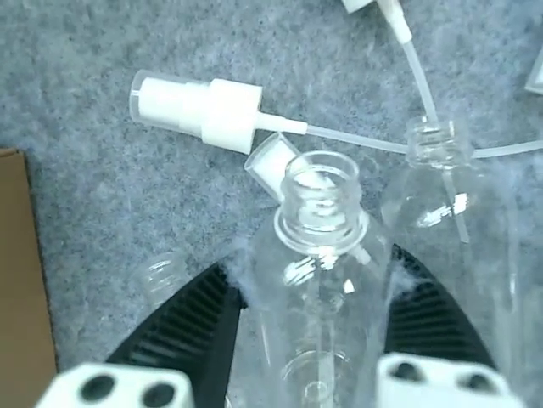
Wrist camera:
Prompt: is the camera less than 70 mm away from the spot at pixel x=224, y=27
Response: no

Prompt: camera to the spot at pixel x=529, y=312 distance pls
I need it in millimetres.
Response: 159 mm

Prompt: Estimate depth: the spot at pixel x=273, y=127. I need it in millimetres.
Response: 131 mm

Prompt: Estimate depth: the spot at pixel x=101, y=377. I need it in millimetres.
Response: 75 mm

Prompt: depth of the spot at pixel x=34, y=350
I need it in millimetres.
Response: 162 mm

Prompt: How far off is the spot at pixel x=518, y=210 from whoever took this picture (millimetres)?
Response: 148 mm

